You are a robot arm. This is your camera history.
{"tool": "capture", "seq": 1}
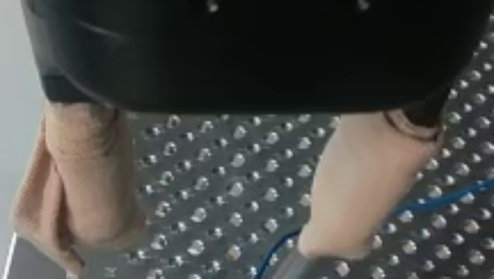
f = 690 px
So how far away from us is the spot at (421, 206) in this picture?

41.5 cm

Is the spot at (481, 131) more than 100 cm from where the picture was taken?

No

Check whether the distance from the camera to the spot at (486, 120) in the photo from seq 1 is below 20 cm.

No

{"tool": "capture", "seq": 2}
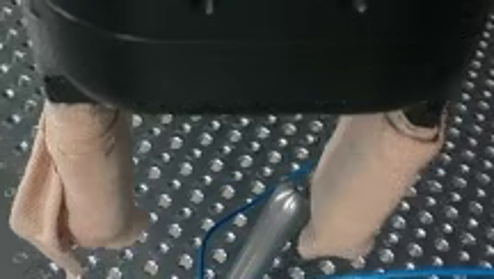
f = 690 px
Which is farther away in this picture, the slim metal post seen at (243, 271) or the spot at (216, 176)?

The spot at (216, 176)

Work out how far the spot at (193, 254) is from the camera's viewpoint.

37.1 cm

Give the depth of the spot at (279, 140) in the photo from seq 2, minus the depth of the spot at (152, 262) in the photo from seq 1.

9.3 cm

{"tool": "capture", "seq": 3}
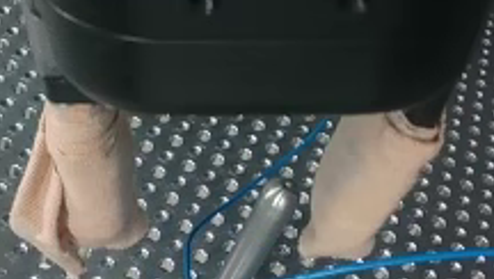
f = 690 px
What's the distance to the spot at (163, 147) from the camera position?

41.8 cm

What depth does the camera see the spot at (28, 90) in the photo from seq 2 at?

41.1 cm

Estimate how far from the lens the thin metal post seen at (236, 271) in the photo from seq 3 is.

24.1 cm

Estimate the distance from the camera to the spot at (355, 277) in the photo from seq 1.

37.7 cm

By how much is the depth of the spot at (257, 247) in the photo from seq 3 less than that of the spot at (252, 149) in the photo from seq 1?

18.3 cm

